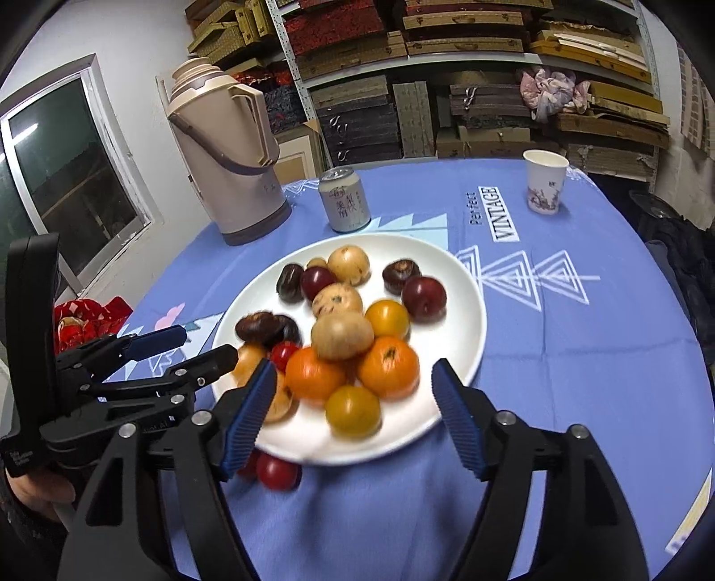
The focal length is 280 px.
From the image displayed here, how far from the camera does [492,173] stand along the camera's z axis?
45.4 centimetres

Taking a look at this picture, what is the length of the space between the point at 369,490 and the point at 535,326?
0.652ft

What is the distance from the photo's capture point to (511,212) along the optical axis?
34.7 centimetres

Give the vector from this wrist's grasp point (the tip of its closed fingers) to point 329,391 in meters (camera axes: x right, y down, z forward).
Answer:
(-0.018, 0.033, 0.058)

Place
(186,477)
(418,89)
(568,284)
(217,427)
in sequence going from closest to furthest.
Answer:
1. (186,477)
2. (217,427)
3. (568,284)
4. (418,89)

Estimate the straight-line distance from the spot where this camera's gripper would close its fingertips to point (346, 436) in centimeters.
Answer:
7.2

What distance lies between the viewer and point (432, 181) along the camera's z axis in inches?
18.62

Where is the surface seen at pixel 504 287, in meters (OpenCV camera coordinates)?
(0.158, -0.008, 0.257)

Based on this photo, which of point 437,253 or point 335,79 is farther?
point 335,79

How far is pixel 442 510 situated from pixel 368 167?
4.666 feet

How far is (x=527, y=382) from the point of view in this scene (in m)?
0.179

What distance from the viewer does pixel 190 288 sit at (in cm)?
43.2

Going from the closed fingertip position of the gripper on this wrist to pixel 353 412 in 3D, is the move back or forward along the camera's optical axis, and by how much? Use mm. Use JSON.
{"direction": "forward", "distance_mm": 36}

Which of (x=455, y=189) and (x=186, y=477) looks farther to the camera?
(x=455, y=189)

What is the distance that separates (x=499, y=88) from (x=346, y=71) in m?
0.707

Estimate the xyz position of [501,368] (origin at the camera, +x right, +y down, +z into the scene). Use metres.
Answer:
(0.121, 0.060, 0.196)

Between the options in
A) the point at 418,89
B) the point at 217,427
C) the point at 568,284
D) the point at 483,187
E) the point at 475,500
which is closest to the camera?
the point at 217,427

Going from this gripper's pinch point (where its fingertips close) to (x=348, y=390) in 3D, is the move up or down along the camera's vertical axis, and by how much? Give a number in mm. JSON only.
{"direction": "down", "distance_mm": 28}

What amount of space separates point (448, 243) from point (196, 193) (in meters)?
1.541

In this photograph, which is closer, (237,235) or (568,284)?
(568,284)

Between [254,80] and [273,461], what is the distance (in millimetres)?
1870

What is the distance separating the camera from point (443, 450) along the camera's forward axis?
0.164 metres

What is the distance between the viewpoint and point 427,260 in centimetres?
28.0

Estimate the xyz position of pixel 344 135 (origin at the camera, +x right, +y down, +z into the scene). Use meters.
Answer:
(-0.044, -0.823, 1.249)

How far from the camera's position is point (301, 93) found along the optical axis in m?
1.113

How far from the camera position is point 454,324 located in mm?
227

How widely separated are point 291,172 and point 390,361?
1392mm
